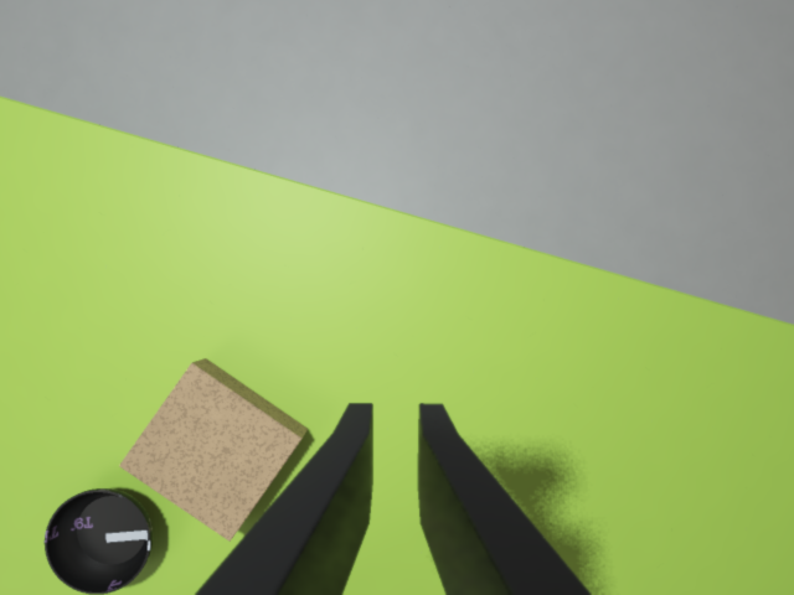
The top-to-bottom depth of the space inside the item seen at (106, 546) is 2.0 centimetres.
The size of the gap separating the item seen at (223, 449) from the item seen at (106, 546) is 2.1 centimetres.
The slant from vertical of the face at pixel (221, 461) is 90 deg.
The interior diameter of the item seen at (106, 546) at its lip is 8.4 centimetres.
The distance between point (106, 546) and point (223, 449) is 14.8 centimetres.
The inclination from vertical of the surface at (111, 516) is 90 deg.
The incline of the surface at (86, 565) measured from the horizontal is 47 deg.
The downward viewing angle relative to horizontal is 89 deg.
